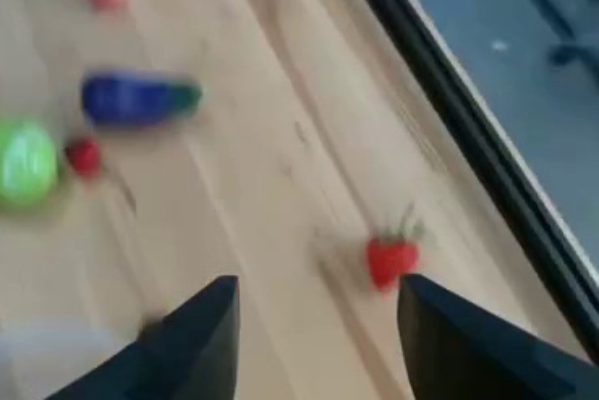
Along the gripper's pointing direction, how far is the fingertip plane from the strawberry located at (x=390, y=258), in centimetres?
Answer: 19.8 cm
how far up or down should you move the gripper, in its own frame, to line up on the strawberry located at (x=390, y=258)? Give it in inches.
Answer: 3.4 in down
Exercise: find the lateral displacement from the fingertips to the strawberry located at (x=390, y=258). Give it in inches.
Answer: 2.5 in right
